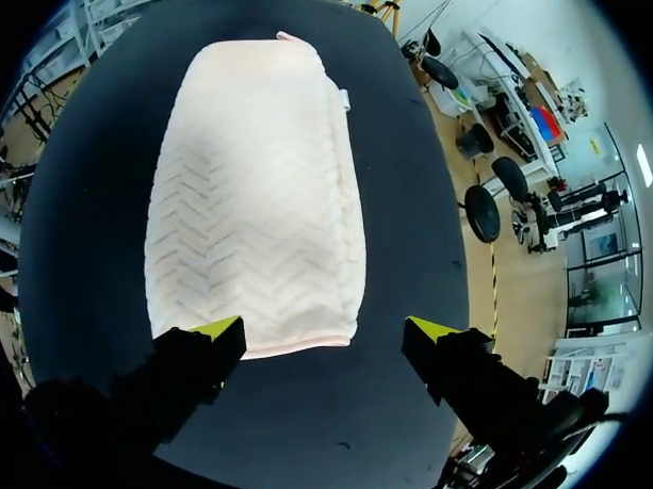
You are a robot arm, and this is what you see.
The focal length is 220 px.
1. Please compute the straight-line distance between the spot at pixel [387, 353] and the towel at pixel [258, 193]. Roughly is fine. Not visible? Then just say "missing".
Straight line: 20 cm.
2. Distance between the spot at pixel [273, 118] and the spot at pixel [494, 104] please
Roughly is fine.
Around 259 cm, point to point.
